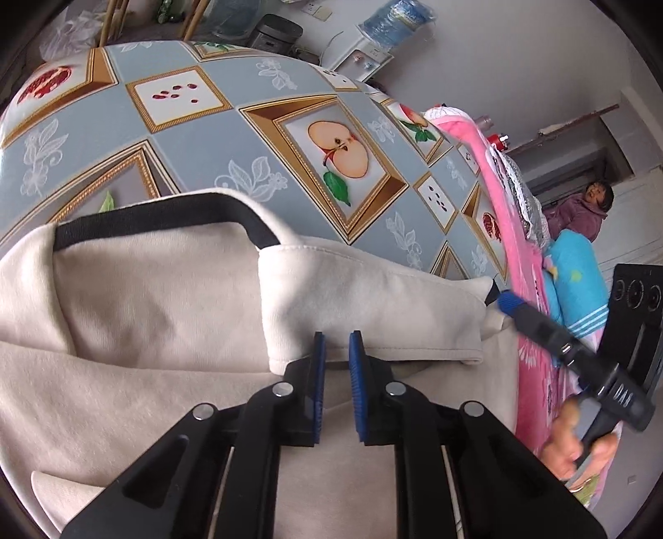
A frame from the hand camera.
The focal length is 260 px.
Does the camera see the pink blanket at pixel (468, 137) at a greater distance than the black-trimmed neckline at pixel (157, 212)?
Yes
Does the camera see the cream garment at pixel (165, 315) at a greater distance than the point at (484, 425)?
Yes
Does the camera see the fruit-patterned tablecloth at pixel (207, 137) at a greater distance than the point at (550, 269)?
No
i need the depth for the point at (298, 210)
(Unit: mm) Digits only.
163
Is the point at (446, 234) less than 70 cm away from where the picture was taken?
Yes
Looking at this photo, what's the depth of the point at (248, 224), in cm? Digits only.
11.3
